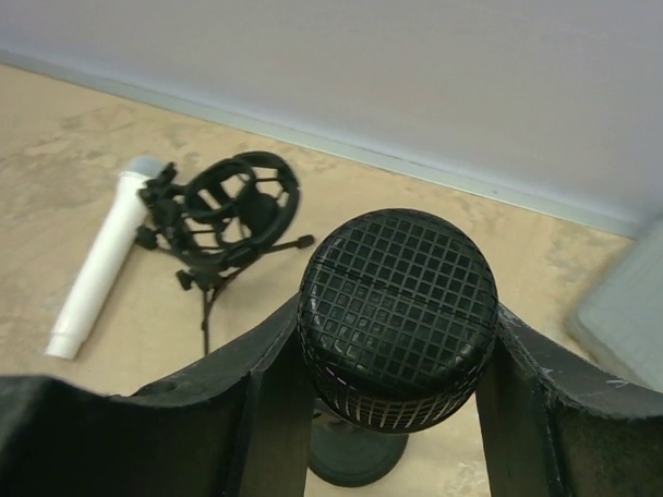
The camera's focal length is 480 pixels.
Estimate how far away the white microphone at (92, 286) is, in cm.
50.9
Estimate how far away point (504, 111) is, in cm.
51.6
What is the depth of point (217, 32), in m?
0.53
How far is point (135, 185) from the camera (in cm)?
52.7
